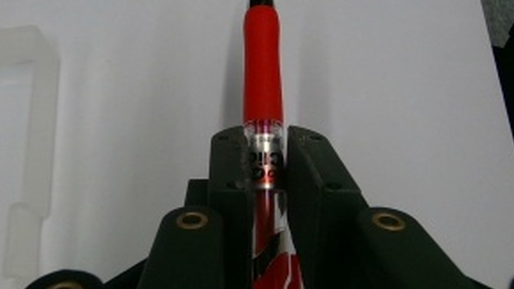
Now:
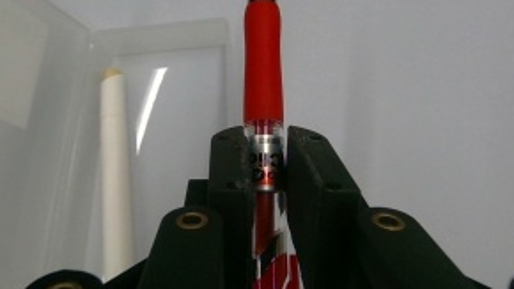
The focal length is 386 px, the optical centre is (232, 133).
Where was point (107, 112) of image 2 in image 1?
out of view
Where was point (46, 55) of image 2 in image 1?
out of view
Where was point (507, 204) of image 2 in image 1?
hidden
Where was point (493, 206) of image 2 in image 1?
hidden
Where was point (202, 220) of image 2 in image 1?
on the gripper
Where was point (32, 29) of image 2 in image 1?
out of view
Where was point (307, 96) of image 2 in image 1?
[138, 116]
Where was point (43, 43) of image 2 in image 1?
out of view
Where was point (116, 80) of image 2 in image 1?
out of view
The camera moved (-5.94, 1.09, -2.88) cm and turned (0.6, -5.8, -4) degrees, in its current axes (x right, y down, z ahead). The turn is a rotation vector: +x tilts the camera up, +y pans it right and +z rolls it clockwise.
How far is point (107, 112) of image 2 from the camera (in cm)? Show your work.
In image 1: out of view, so can't triangulate
Depth by eye ≈ 19.0 cm
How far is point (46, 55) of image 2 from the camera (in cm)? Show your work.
In image 1: out of view, so can't triangulate
Depth by eye ≈ 17.8 cm
